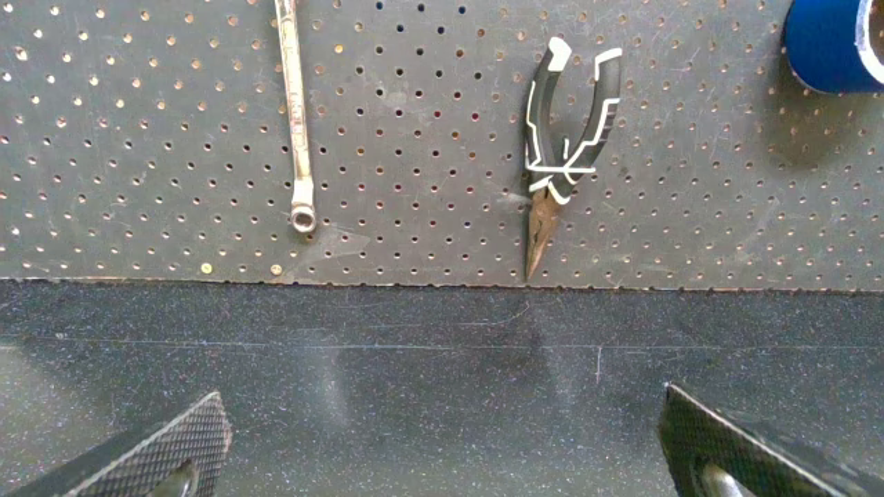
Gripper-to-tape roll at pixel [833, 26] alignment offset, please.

225 mm right, 75 mm up

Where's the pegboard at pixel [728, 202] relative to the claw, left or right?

right

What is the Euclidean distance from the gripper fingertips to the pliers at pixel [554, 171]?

about 219 mm

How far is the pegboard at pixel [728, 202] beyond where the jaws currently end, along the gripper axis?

about 263 mm

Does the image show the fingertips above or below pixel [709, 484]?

above

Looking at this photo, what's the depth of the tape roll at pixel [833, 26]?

about 268 mm

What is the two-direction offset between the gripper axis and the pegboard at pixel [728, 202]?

209 mm right, 45 mm down

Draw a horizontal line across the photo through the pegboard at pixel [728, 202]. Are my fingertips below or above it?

below

